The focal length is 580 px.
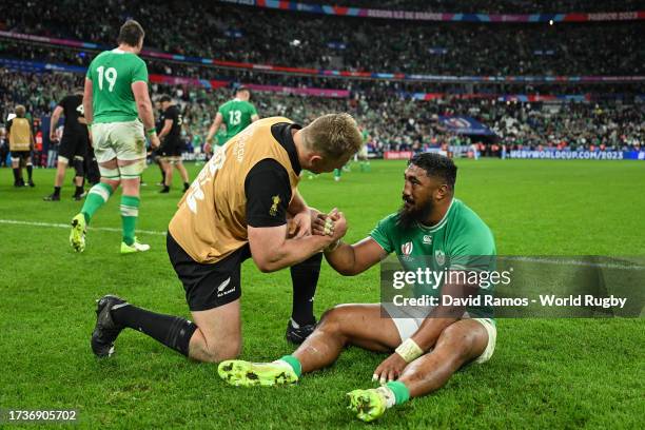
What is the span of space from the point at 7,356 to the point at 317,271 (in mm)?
2052

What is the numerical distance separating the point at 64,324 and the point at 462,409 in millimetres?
2986

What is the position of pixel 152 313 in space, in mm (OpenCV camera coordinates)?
(-1086, 628, 3707)

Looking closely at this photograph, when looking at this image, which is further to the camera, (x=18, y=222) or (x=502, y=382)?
(x=18, y=222)

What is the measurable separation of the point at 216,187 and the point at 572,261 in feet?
15.3

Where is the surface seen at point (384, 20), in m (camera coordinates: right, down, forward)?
(6.97, -21.98, 65.69)

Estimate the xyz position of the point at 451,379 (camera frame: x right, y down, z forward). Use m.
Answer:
(0.73, 0.93, 3.29)

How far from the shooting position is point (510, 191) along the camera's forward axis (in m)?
15.8

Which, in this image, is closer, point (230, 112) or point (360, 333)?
point (360, 333)

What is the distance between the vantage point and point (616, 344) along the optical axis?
3.91m

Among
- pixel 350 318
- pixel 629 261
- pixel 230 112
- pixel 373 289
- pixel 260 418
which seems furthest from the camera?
pixel 230 112

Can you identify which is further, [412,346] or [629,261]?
[629,261]

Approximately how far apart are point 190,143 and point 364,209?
26515 mm

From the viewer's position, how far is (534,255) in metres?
6.89

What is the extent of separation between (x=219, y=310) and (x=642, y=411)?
233 cm

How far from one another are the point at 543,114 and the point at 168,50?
3815 cm

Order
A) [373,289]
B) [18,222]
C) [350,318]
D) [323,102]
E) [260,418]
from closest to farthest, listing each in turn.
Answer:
1. [260,418]
2. [350,318]
3. [373,289]
4. [18,222]
5. [323,102]

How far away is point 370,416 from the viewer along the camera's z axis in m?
2.71

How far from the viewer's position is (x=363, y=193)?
15258 mm

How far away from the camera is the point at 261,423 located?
2742 mm

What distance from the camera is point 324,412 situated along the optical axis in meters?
2.86

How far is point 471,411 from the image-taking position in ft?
9.43

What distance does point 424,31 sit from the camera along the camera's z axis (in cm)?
6725
